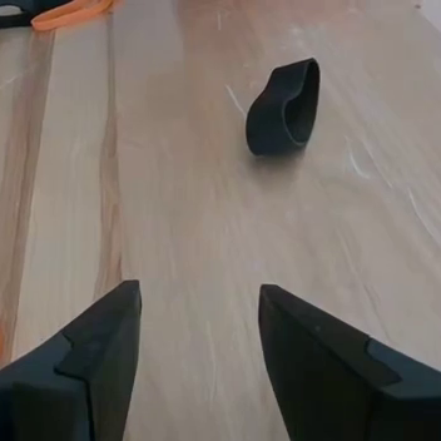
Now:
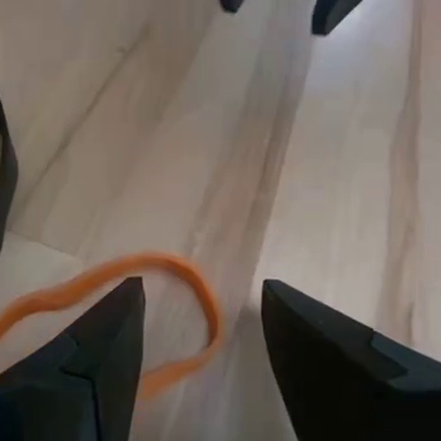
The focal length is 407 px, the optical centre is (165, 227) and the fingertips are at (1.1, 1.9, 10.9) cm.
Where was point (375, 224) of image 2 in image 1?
[92, 218]
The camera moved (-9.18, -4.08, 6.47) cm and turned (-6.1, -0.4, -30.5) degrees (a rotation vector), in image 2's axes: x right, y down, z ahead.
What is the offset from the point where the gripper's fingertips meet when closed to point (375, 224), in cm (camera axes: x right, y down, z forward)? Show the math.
In image 1: (92, 218)
Lens distortion: small
Corrected for the turn = (92, 218) rotated by (6.1, 0.4, 30.5) degrees = (120, 141)
Disparity in x = 120 - 375 = -255 px
Pixels from centre = 120 - 165 = -45 px
Depth = (focal length * move right - pixels from centre * move ahead) / disparity = (407 * (-9.18) - (-45) * 6.47) / (-255) = (-3736.26 - (-291.15)) / (-255) = -3445.11 / (-255) = 13.5 cm
Right of the camera = (x - centre x) * depth / focal length = (375 - 165) * 13.5 / 407 = 7.0 cm
Down from the camera = (y - centre y) * depth / focal length = (224 - 227) * 13.5 / 407 = -0.1 cm
From the fingertips = (right, down, depth) - fingertips = (7.0, -0.1, 13.5) - (1.1, 1.9, 10.9) = (5.9, -2.0, 2.6) cm
Between the fingers? no
